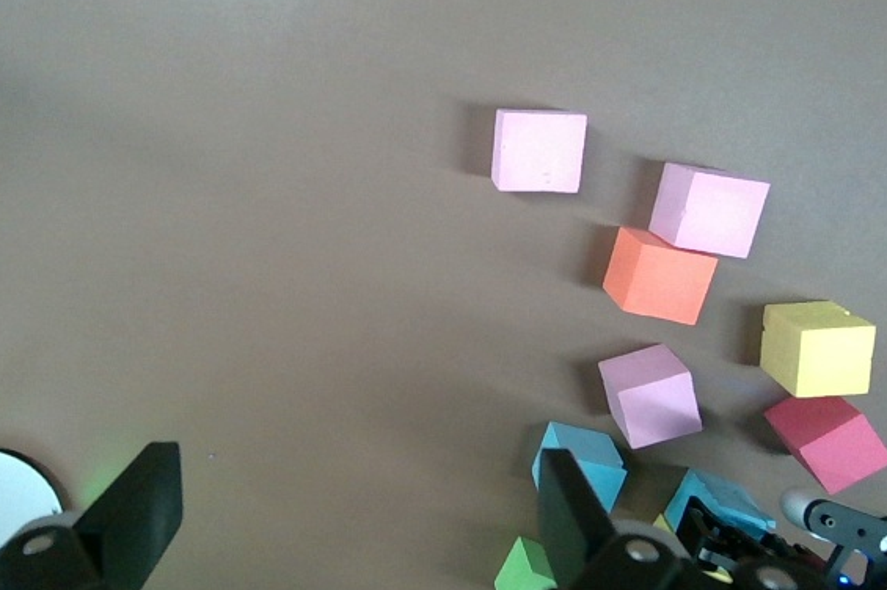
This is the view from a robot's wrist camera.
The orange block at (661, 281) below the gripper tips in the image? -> No.
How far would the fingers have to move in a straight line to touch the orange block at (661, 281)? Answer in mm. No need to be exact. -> That's about 400 mm.
